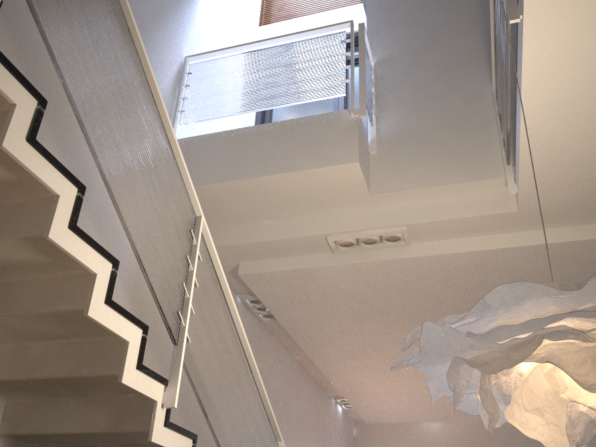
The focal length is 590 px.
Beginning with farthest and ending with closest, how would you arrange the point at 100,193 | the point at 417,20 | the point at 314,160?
the point at 417,20
the point at 314,160
the point at 100,193

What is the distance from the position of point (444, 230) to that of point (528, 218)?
62 centimetres

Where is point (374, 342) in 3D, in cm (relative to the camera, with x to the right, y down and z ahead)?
(85, 132, 653)

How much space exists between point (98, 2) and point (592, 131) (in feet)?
9.43

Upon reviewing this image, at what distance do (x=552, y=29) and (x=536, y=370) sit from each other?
1911 mm

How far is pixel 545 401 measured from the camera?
1786 millimetres

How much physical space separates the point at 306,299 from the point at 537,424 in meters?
3.85

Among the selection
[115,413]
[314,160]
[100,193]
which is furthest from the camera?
[314,160]

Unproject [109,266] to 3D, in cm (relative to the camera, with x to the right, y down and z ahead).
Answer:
(-75, 17, 235)

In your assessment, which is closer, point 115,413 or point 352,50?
point 115,413

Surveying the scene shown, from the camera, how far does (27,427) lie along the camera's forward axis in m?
2.76

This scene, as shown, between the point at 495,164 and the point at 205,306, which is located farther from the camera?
the point at 495,164

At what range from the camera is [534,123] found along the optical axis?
3.57 meters

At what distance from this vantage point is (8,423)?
280 centimetres

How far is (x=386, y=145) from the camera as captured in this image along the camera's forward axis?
191 inches

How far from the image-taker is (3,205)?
226 centimetres

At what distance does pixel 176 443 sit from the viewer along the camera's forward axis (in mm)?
2673

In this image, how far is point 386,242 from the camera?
4.80 meters

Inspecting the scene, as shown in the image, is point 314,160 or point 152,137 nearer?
point 152,137

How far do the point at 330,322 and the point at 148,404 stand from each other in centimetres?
359

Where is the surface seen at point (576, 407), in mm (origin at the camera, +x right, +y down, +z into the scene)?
(990, 657, 2090)

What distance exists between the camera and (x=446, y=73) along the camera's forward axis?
16.6 ft

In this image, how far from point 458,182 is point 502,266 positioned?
0.91m
